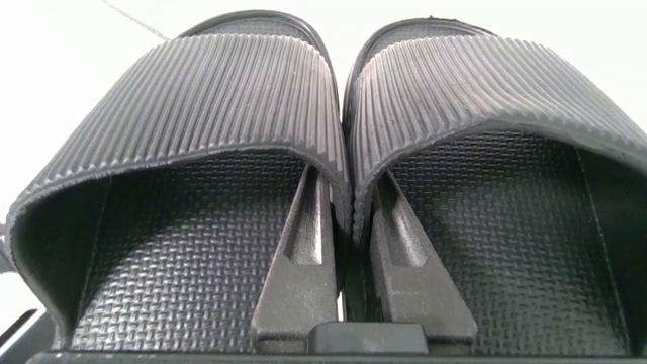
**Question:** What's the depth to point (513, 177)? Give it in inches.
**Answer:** 4.7 in

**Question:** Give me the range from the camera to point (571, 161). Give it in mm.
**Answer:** 119 mm

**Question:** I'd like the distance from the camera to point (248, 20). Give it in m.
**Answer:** 0.153 m

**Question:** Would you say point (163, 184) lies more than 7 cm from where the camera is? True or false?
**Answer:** true

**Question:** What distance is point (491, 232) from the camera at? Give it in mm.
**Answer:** 111 mm

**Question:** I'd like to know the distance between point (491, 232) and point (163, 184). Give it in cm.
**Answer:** 11.5 cm

